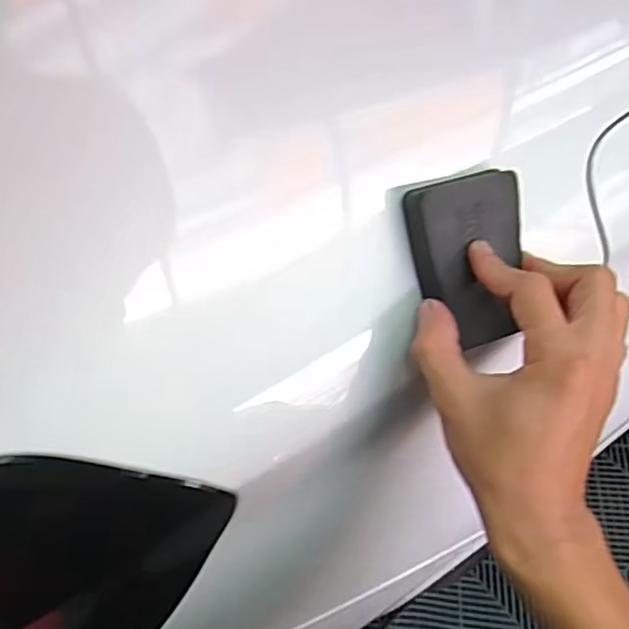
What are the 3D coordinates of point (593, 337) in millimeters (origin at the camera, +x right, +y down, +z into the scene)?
(125, 10, 296)

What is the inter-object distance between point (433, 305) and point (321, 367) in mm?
102

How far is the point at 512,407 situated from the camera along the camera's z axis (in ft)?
0.935

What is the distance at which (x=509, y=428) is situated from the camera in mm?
286

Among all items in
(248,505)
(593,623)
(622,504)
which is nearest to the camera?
(593,623)

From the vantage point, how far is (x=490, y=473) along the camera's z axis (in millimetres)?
293

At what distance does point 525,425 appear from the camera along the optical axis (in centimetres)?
28.4

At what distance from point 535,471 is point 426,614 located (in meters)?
1.011

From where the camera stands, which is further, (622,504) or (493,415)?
(622,504)

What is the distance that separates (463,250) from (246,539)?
20.3cm

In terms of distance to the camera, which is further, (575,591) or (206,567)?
(206,567)

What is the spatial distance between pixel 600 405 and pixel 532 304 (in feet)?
0.177

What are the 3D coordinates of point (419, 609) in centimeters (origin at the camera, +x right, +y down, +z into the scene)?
(19.0, 53.6, 118.4)

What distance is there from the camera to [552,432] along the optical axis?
0.284 meters

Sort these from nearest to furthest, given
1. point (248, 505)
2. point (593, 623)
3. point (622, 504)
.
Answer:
point (593, 623) → point (248, 505) → point (622, 504)

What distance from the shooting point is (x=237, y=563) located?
0.382 meters

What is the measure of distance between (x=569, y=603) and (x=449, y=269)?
0.157 m

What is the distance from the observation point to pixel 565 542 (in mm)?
290

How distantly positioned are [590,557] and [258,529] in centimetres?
17.4

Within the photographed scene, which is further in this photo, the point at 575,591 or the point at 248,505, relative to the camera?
the point at 248,505

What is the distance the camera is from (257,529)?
0.371 m

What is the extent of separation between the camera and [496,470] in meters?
0.291

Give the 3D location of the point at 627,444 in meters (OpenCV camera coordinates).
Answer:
(0.638, 0.266, 1.346)
